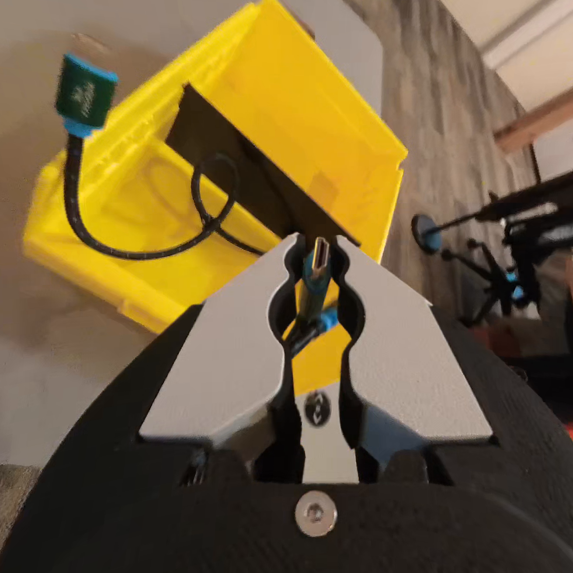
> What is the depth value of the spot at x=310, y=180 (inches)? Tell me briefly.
In camera coordinates, the spot at x=310, y=180 has a depth of 16.8in.
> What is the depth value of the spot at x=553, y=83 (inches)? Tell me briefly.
In camera coordinates, the spot at x=553, y=83 has a depth of 146.7in.
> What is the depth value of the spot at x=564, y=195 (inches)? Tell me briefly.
In camera coordinates, the spot at x=564, y=195 has a depth of 59.5in.
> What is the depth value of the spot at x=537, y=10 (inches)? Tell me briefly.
In camera coordinates, the spot at x=537, y=10 has a depth of 122.7in.
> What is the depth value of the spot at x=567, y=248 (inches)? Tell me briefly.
In camera coordinates, the spot at x=567, y=248 has a depth of 58.6in.
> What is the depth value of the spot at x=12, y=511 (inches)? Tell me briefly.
In camera coordinates, the spot at x=12, y=511 has a depth of 30.7in.
